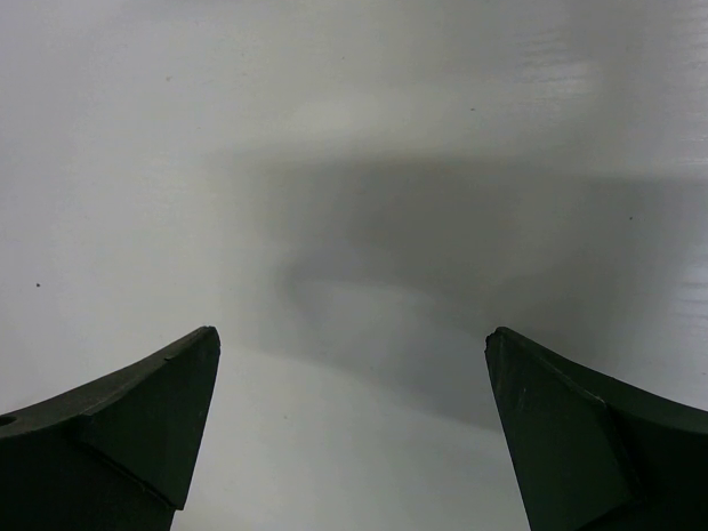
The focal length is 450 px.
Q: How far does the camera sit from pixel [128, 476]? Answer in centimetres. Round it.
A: The camera is 9 cm from pixel [128, 476].
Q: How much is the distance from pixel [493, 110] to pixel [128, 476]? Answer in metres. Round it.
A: The distance is about 0.12 m.
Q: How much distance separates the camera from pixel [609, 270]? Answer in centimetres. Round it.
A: Approximately 12 cm.
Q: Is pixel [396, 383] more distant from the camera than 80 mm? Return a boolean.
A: True
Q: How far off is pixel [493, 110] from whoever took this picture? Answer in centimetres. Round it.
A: That's 12 cm.
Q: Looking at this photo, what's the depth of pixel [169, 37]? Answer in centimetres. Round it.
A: Roughly 17 cm.
